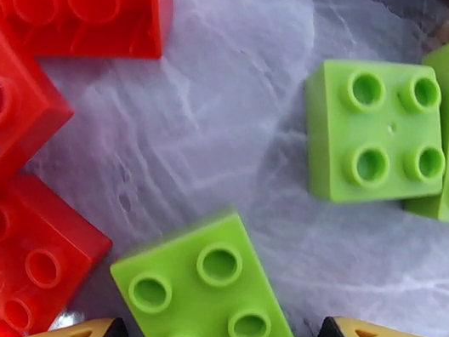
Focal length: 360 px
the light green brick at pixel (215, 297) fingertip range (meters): 0.026
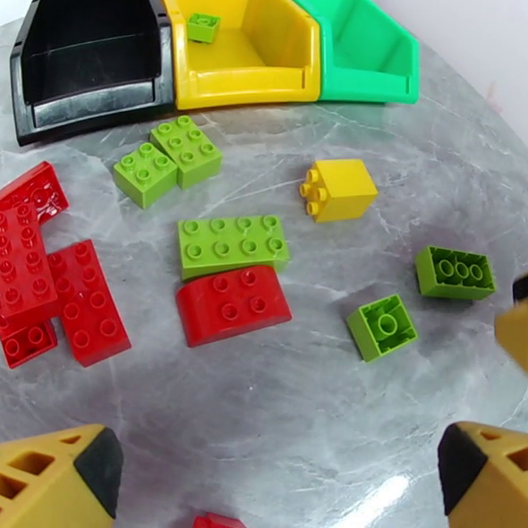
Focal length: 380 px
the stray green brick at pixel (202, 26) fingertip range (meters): 0.369
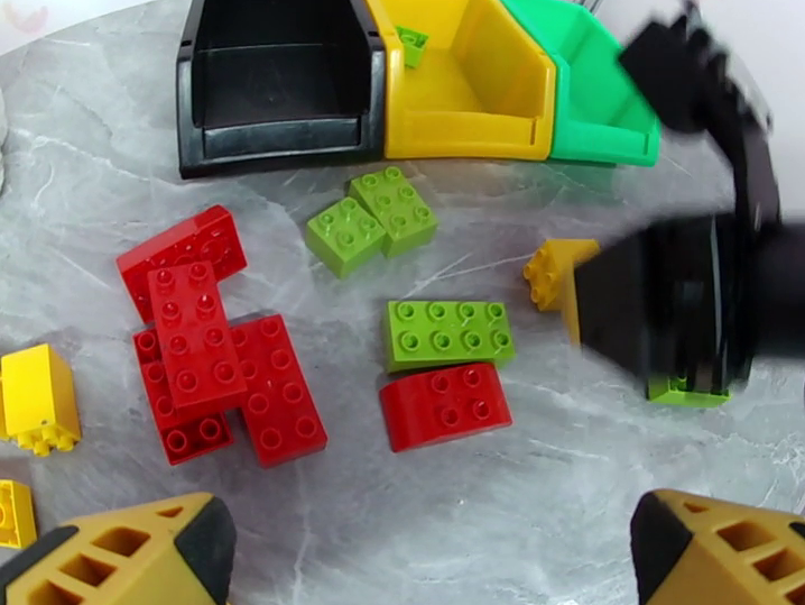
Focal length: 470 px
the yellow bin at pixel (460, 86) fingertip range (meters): 0.357
